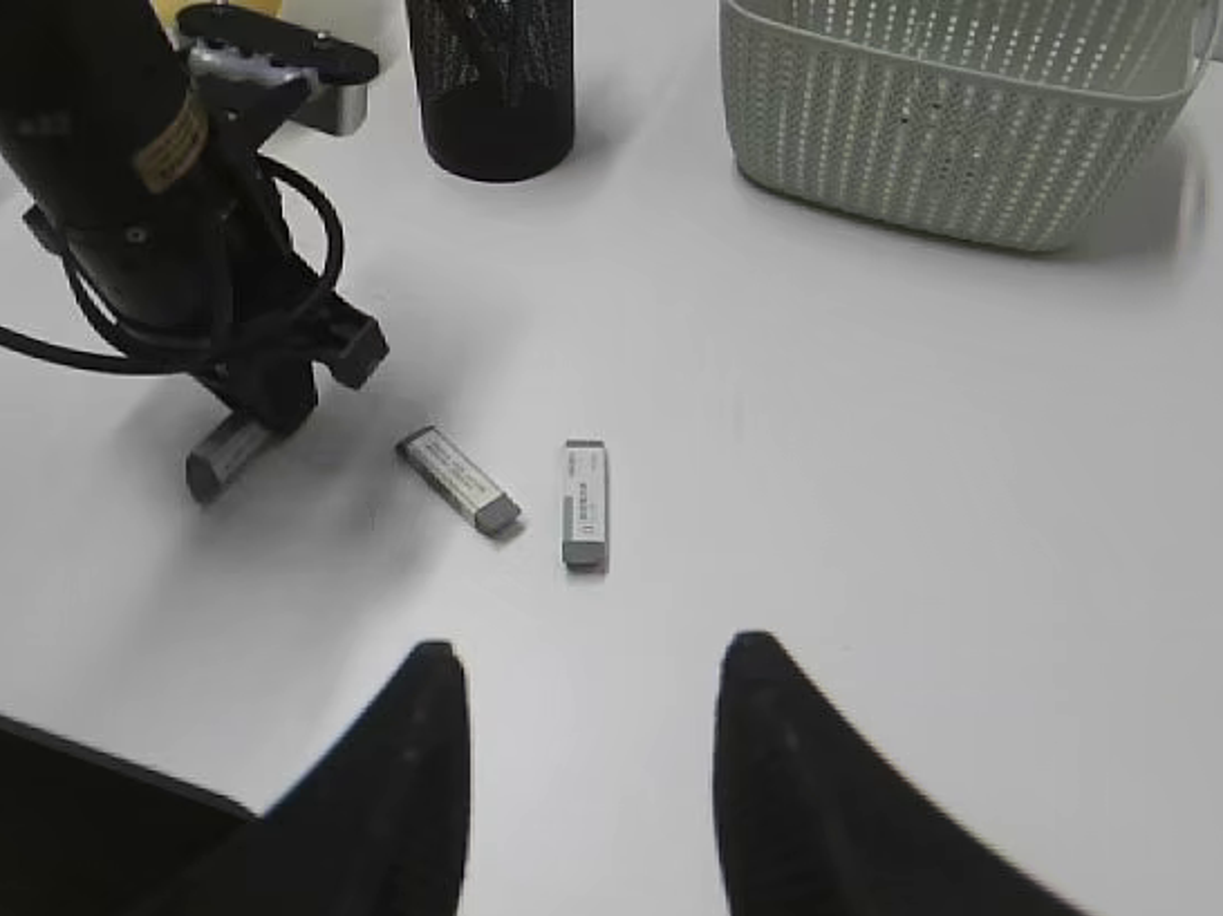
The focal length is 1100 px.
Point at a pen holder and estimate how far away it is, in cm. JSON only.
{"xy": [493, 57], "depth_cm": 46.5}
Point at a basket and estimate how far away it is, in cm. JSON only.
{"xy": [986, 122], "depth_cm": 42.4}
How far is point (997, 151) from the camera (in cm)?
43.4
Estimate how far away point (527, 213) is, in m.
0.498
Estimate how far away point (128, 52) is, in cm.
26.7
